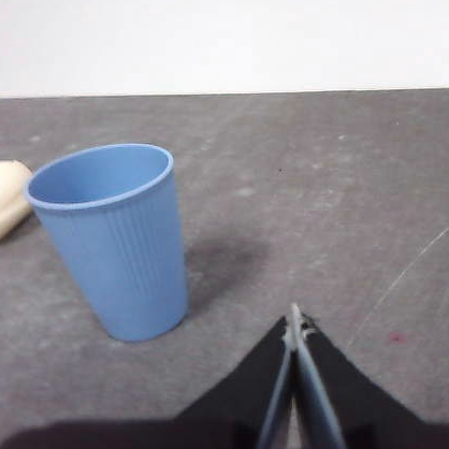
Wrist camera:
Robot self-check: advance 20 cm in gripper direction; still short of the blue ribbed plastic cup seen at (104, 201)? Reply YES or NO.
NO
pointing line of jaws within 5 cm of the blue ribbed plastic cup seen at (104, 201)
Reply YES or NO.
NO
